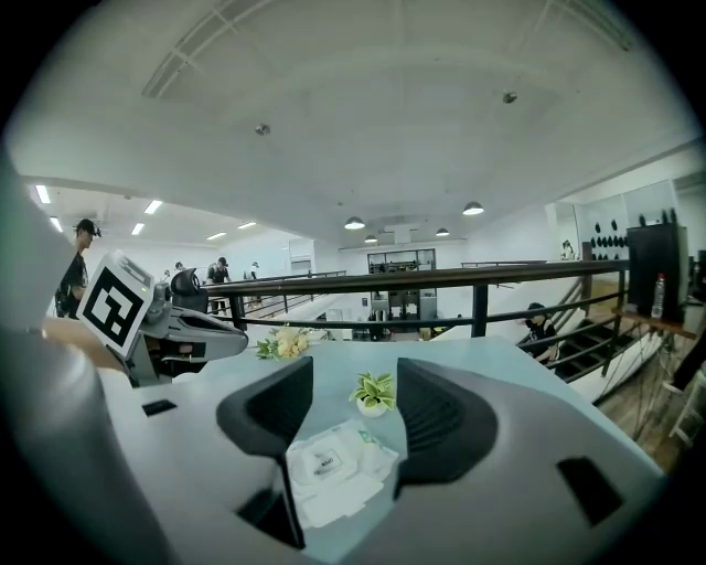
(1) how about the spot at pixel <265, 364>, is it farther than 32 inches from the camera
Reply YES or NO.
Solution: NO
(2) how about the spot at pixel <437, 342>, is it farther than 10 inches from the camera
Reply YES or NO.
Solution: YES
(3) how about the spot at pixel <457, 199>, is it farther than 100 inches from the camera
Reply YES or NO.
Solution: YES
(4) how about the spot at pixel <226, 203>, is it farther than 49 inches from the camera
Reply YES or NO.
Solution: YES
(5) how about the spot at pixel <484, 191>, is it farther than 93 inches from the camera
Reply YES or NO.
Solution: YES
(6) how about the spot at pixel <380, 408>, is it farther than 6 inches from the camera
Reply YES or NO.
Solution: YES
